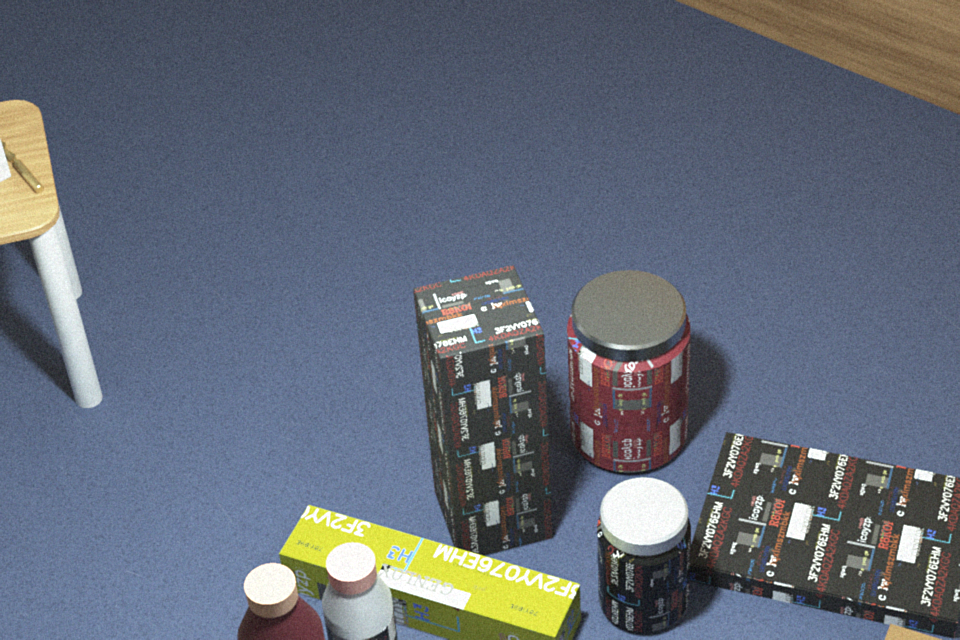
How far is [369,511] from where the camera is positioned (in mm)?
1378

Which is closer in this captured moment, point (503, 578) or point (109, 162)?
point (503, 578)

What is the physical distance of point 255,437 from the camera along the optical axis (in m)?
1.44

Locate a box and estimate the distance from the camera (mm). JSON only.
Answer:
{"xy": [438, 582], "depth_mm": 1279}

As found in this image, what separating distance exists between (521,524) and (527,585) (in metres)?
0.07

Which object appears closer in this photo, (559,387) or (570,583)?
(570,583)

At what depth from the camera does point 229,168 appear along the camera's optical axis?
166.2 cm

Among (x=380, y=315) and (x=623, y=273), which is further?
(x=380, y=315)

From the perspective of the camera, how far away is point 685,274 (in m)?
1.54

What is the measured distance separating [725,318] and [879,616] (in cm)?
30.3

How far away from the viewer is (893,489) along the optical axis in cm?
134.4

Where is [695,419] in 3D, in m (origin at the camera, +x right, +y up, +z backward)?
(0.158, -0.073, -1.425)

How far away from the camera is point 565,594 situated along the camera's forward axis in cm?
126.6

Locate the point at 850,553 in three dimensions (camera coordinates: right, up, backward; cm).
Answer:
(24.9, -15.7, -130.6)

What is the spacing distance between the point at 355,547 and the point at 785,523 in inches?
12.38

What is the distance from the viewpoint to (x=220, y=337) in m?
1.51

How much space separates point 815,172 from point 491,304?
485mm

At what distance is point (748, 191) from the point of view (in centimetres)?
160.4
